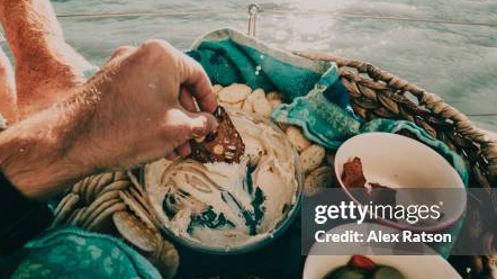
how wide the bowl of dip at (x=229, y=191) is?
0.120m
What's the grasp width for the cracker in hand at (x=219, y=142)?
0.039m
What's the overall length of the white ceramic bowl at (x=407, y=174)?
0.114m
